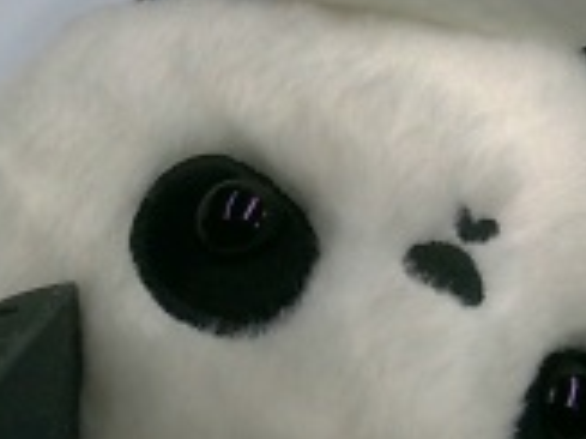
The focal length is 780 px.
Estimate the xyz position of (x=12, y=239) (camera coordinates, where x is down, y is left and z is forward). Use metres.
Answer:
(0.002, 0.034, 0.093)

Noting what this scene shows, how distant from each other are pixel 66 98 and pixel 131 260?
0.082 ft

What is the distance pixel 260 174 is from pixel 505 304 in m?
0.035

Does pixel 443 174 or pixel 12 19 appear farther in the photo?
pixel 12 19

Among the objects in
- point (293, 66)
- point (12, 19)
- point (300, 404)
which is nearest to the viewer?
point (300, 404)

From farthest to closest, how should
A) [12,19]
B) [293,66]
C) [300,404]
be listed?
[12,19], [293,66], [300,404]

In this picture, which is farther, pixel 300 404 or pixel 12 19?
pixel 12 19

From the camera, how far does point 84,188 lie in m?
0.096

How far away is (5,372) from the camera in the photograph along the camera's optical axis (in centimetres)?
6.9

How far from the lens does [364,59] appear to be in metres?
0.105

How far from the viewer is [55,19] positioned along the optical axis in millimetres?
276

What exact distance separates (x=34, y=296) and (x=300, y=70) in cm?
4.5

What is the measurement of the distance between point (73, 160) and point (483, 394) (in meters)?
0.057

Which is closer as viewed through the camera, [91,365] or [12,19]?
[91,365]

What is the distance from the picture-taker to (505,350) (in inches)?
3.52

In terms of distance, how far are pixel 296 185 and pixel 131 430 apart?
38 mm

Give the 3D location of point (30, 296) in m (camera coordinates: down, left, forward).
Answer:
(0.009, 0.029, 0.086)

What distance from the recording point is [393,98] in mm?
102

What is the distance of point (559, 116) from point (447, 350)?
1.55 inches

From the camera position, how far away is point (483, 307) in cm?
9.5

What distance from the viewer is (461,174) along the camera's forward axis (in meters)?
0.100

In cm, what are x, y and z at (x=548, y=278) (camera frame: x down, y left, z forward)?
(0.7, -3.0, 9.2)

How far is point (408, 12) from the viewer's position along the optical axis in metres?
0.108
